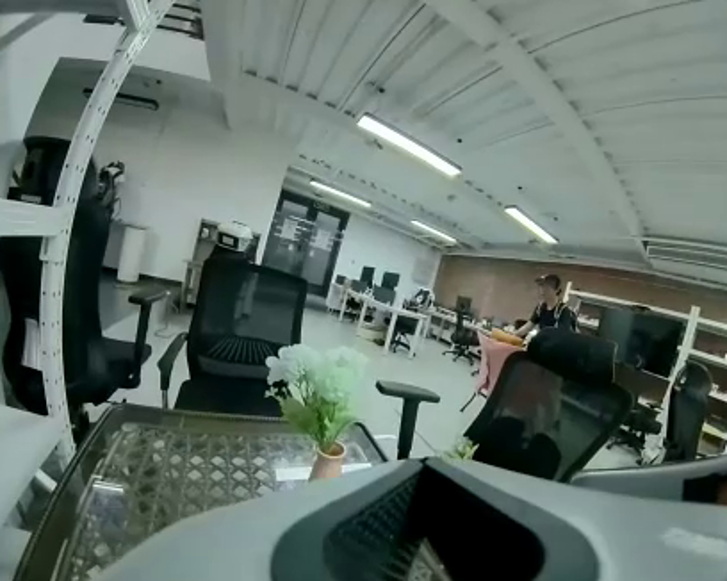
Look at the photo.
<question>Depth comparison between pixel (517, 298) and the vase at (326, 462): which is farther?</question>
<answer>Pixel (517, 298)</answer>
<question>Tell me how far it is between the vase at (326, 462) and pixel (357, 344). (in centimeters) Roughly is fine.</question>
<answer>374 centimeters</answer>
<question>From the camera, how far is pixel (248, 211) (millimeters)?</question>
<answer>4000 millimeters</answer>
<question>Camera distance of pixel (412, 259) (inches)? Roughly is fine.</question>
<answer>201 inches</answer>
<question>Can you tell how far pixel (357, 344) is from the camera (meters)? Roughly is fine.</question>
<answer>4.04 meters</answer>
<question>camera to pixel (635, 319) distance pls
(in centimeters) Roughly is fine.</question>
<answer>250 centimeters</answer>
